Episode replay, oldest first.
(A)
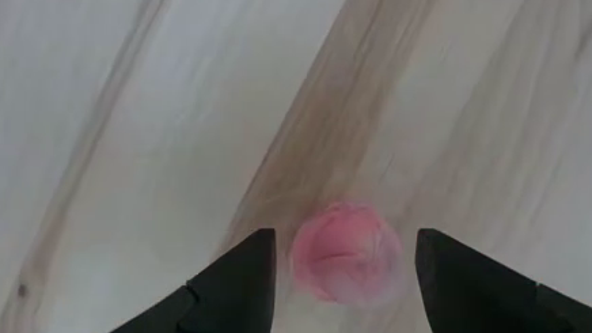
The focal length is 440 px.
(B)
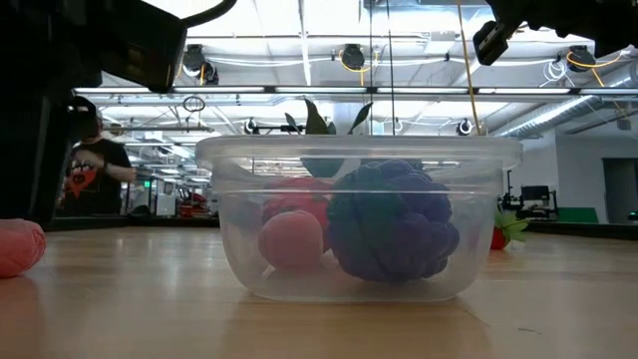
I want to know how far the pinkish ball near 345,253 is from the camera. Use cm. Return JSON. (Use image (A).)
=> {"value_cm": 12.6}
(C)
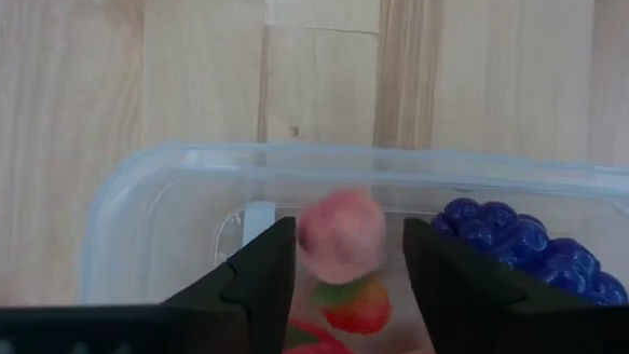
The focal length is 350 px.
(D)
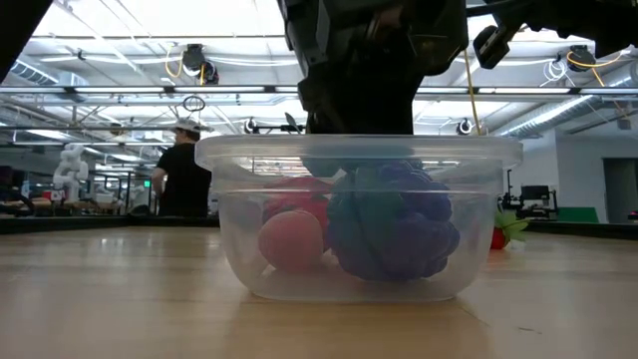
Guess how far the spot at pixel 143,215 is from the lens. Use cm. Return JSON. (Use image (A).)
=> {"value_cm": 12.7}
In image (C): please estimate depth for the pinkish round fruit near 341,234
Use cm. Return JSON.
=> {"value_cm": 11.2}
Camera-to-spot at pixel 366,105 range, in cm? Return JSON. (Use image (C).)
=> {"value_cm": 14.2}
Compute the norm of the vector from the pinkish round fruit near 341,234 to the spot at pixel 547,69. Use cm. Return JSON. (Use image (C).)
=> {"value_cm": 11.5}
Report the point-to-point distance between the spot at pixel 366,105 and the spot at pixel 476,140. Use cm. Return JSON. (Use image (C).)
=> {"value_cm": 4.9}
